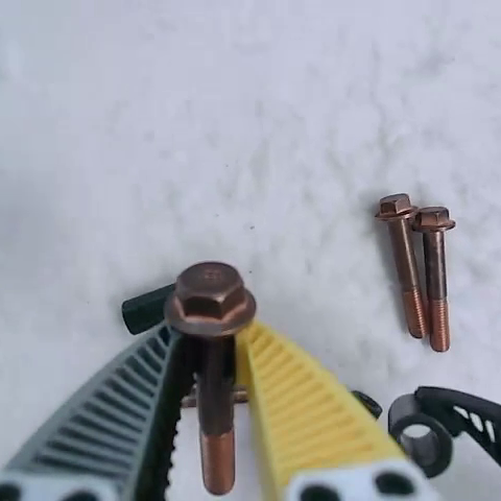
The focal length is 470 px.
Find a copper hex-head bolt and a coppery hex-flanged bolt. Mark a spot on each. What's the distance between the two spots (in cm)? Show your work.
Copper hex-head bolt: at (433, 221), depth ≈ 22.0 cm
Coppery hex-flanged bolt: at (397, 209), depth ≈ 22.2 cm
Difference in the image plane ≈ 1.7 cm
Depth difference = 22.2 - 22.0 = 0.2 cm
Total distance = √(difference in the image plane² + depth difference²) = √(1.7² + 0.2²) = 1.7 cm
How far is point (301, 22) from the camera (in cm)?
21.8
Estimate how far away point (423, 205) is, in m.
0.23
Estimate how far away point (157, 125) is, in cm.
23.0
